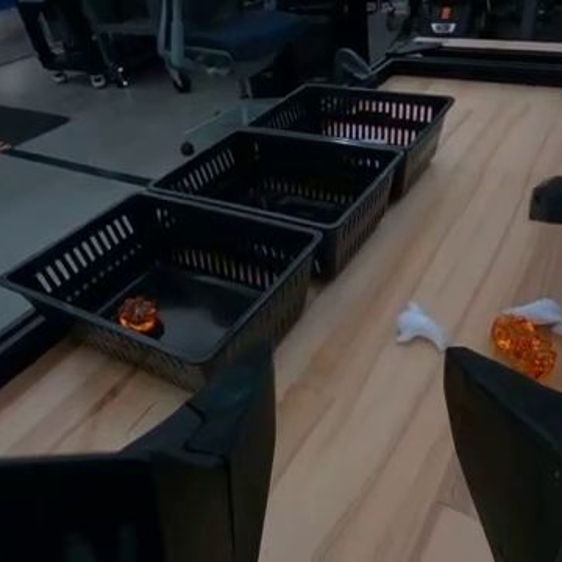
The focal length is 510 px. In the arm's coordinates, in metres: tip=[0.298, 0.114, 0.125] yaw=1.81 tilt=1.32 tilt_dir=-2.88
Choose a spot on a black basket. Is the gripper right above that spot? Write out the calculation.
Black basket: pixel (213, 259)
Going straight down, the gripper lands: below the picture
Gap right in the picture ≈ -0.106 m
Gap up in the picture ≈ 0.215 m
Picture right, in the arm's axes = (cos(yaw), sin(yaw)) = (cos(1.81), sin(1.81)) = (-0.237, 0.972)
Picture up, in the arm's axes = (-sin(yaw), cos(yaw)) = (-0.972, -0.237)
Move = gap right * picture right + gap up * picture up = -0.106 * (-0.237, 0.972) + 0.215 * (-0.972, -0.237) = (-0.184, -0.154) m
Target = tip + move = (0.298, 0.114) + (-0.184, -0.154) = (0.114, -0.040) m
Length of the move = sqrt((-0.184)^2 + (-0.154)^2) = 0.240 m
Lined up (within 0.02 m)? 0.240 >= 0.02, so no
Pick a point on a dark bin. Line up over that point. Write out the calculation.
Dark bin: pixel (369, 116)
Going straight down, the gripper lands: below the picture
Gap right in the picture ≈ 0.012 m
Gap up in the picture ≈ 0.402 m
Picture right, in the arm's axes = (cos(yaw), sin(yaw)) = (cos(1.81), sin(1.81)) = (-0.237, 0.972)
Picture up, in the arm's axes = (-sin(yaw), cos(yaw)) = (-0.972, -0.237)
Move = gap right * picture right + gap up * picture up = 0.012 * (-0.237, 0.972) + 0.402 * (-0.972, -0.237) = (-0.394, -0.084) m
Target = tip + move = (0.298, 0.114) + (-0.394, -0.084) = (-0.096, 0.030) m
Length of the move = sqrt((-0.394)^2 + (-0.084)^2) = 0.403 m
Already lined up (within 0.02 m)? 0.403 >= 0.02, so no
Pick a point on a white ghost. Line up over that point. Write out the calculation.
White ghost: pixel (417, 327)
Going straight down, the gripper lands: below the picture
Gap right in the picture ≈ 0.025 m
Gap up in the picture ≈ 0.145 m
Picture right, in the arm's axes = (cos(yaw), sin(yaw)) = (cos(1.81), sin(1.81)) = (-0.237, 0.972)
Picture up, in the arm's axes = (-sin(yaw), cos(yaw)) = (-0.972, -0.237)
Move = gap right * picture right + gap up * picture up = 0.025 * (-0.237, 0.972) + 0.145 * (-0.972, -0.237) = (-0.147, -0.010) m
Target = tip + move = (0.298, 0.114) + (-0.147, -0.010) = (0.151, 0.104) m
Length of the move = sqrt((-0.147)^2 + (-0.010)^2) = 0.147 m
Already lined up (within 0.02 m)? 0.147 >= 0.02, so no
